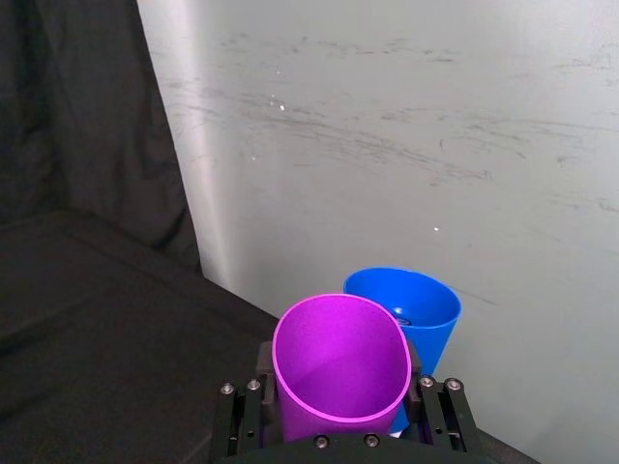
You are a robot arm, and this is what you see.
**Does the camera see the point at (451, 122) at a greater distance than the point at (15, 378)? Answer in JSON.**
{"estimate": true}

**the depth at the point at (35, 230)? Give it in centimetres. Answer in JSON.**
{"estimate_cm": 64.1}

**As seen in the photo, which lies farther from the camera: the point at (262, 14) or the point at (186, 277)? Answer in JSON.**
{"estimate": "point at (262, 14)"}

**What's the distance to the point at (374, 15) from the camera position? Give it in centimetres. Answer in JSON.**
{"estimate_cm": 52.1}

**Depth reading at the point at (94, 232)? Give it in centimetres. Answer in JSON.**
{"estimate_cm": 64.0}

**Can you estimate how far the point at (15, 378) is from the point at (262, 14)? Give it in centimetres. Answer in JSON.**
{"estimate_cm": 62.0}

